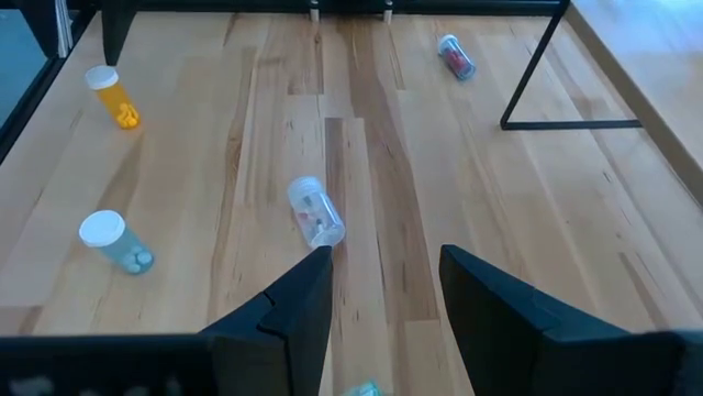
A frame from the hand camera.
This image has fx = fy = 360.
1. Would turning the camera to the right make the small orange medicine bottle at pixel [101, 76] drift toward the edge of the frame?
yes
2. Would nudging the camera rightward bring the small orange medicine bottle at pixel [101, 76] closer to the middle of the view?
no
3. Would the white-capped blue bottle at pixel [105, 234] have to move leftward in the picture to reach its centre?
no
